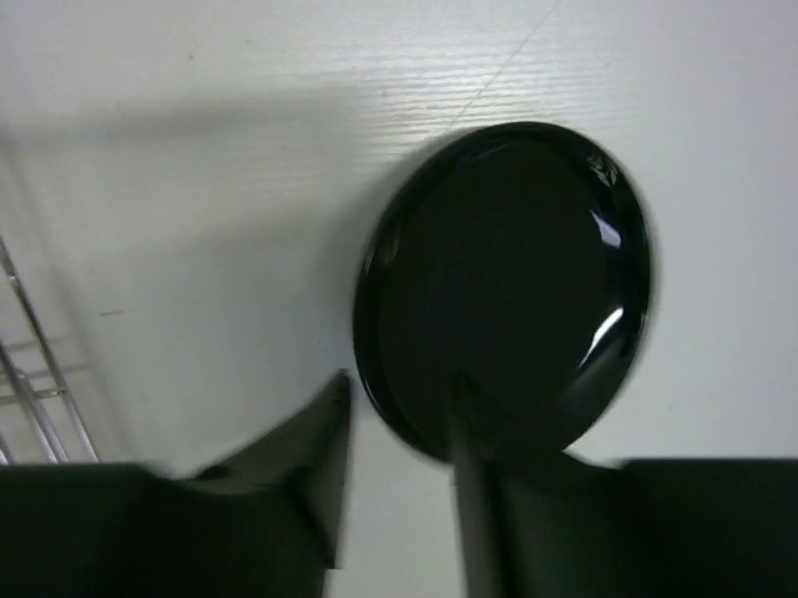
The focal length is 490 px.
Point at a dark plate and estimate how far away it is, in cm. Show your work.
Pixel: (505, 280)
Edges: (357, 291), (648, 291)
Span in the image = 648 − 357 = 291 px
Physical span ≈ 13.4 cm
Distance from the camera = focal length × physical span ÷ span in the image = 490 × 13.4 ÷ 291 = 22.6 cm
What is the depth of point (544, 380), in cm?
22.7
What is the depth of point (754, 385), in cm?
26.5
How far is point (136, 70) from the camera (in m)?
0.18
